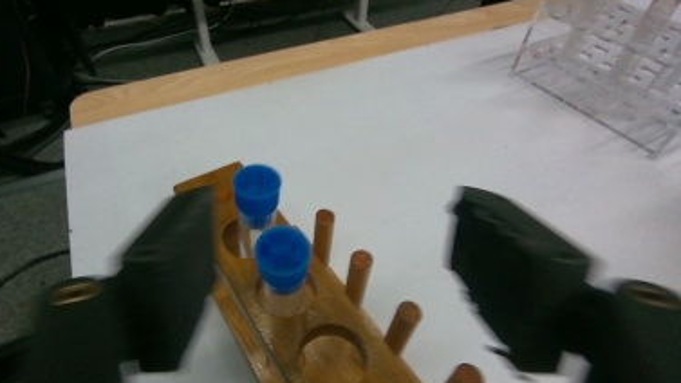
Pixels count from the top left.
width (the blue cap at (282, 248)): 1.5 cm
